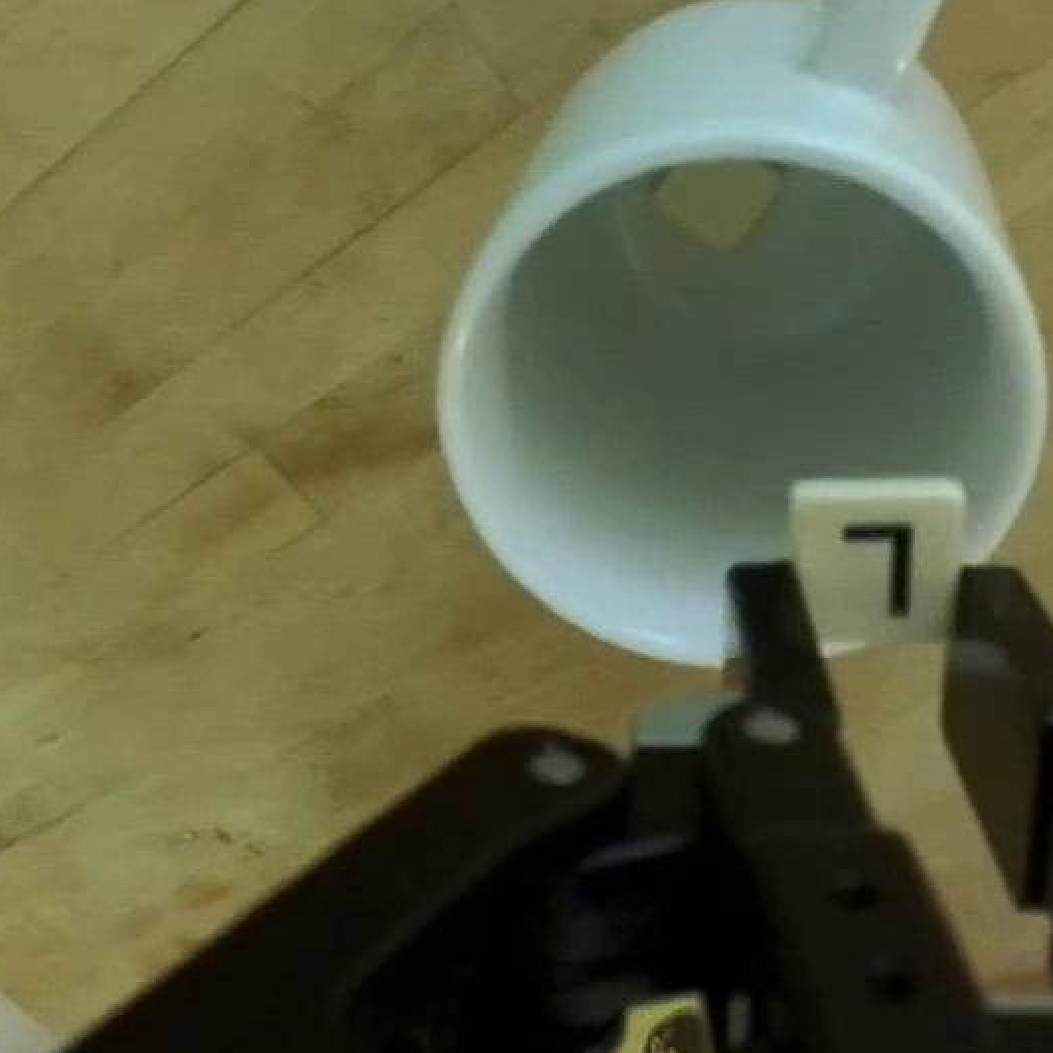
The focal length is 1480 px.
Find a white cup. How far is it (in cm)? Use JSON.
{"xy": [744, 369], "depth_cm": 28.6}
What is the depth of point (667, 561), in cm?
23.1
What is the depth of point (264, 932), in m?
0.10
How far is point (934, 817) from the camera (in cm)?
36.5
